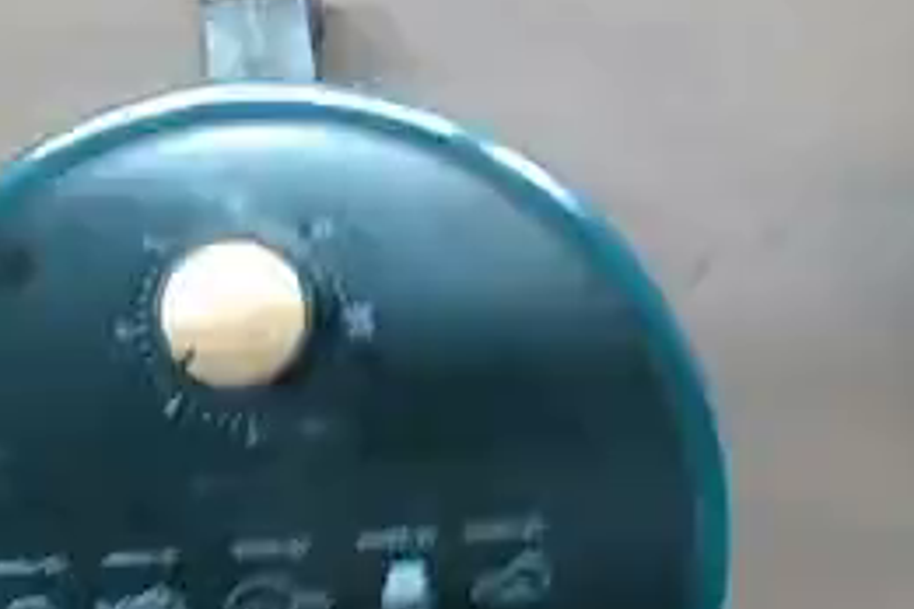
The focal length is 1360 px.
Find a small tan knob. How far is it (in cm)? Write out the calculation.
Location: (232, 299)
Endpoints: (159, 313), (309, 313)
Size in pixels = 309 − 159 = 150 px
Real size ≈ 3.2 cm
Depth = focal length × real size ÷ size in pixels = 1360 × 3.2 ÷ 150 = 29.0 cm
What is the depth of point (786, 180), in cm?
56.6
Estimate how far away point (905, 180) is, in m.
0.566
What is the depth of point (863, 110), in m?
0.564
